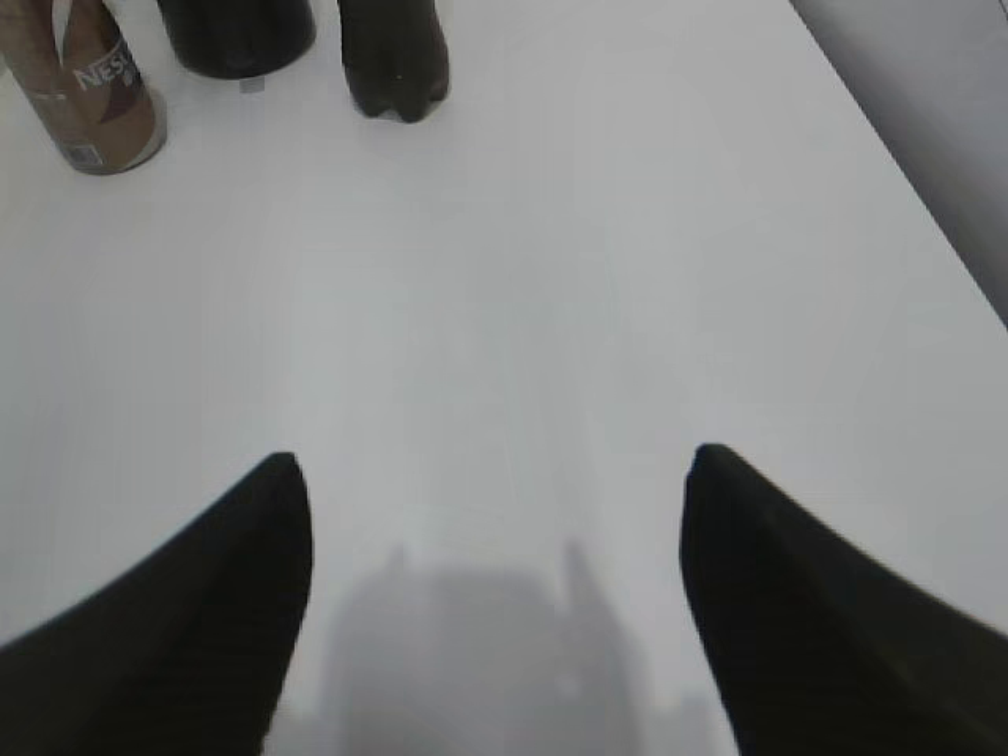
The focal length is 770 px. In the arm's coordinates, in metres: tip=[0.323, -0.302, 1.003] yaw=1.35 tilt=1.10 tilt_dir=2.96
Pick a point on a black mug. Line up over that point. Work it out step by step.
Black mug: at (222, 38)
Where the gripper would land: (540, 742)
Gap right in the picture ~ -0.160 m
Gap up in the picture ~ 0.361 m
Picture right, in the arm's axes = (cos(yaw), sin(yaw)) = (cos(1.35), sin(1.35)) = (0.219, 0.976)
Picture up, in the arm's axes = (-sin(yaw), cos(yaw)) = (-0.976, 0.219)
Move = gap right * picture right + gap up * picture up = -0.160 * (0.219, 0.976) + 0.361 * (-0.976, 0.219) = (-0.387, -0.077) m
New position = tip + move = (0.323, -0.302) + (-0.387, -0.077) = (-0.064, -0.379) m
Distance to move = sqrt((-0.387)**2 + (-0.077)**2) = 0.395 m
Lined up before moving (within 0.02 m)? 0.395 >= 0.02, so no
